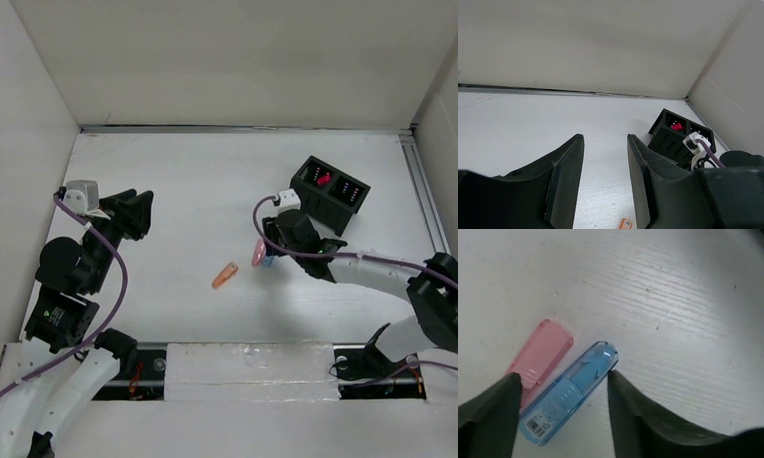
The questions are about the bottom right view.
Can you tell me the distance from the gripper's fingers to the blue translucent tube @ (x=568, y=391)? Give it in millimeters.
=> 49 millimeters
